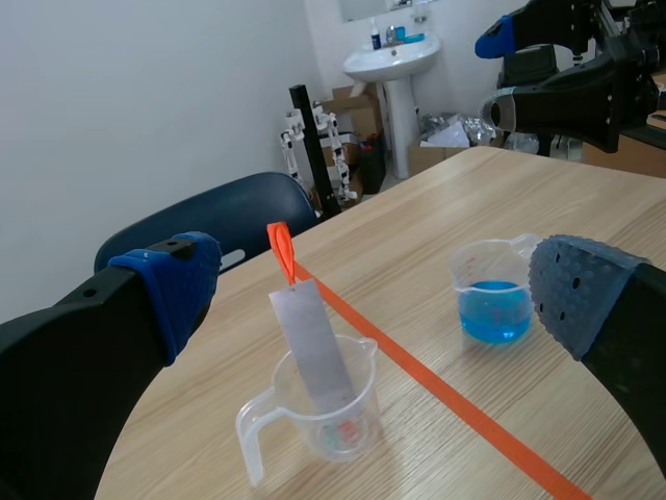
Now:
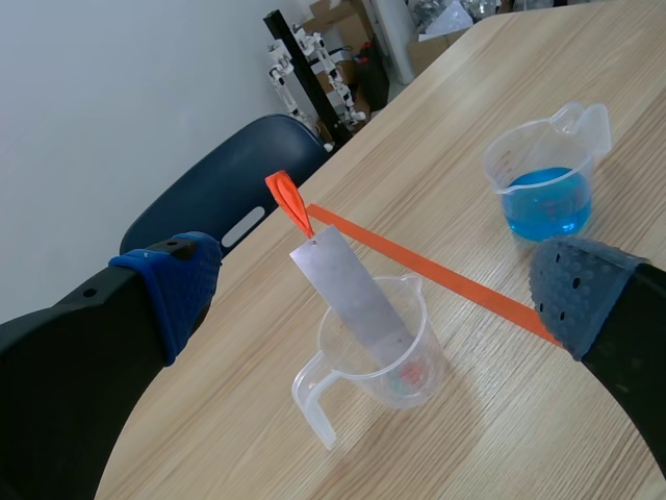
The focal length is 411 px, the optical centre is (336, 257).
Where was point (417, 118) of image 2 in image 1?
[404, 211]
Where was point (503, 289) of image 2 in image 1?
[443, 374]
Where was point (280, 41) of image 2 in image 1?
[298, 110]
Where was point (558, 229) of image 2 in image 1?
[499, 335]
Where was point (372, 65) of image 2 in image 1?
[374, 154]
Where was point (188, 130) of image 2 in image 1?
[192, 163]
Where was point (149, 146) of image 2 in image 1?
[151, 167]
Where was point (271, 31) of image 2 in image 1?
[292, 100]
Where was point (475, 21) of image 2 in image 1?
[471, 144]
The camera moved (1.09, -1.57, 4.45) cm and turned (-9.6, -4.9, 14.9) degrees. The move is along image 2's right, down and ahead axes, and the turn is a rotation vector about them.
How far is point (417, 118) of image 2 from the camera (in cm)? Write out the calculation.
Same point in image 1: (404, 211)
Lens distortion: small
With the camera's turn undone = (404, 211) rotated by (9.6, 4.9, -14.9) degrees = (419, 117)
Disparity in x = 419 - 417 = 2 px, too small to triangulate
Depth by eye ≈ 65.4 cm
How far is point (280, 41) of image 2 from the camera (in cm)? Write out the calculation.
Same point in image 1: (298, 110)
Lens distortion: small
With the camera's turn undone = (298, 110) rotated by (9.6, 4.9, -14.9) degrees = (283, 41)
Disparity in x = 283 - 280 = 3 px, too small to triangulate
Depth by eye ≈ 176.3 cm
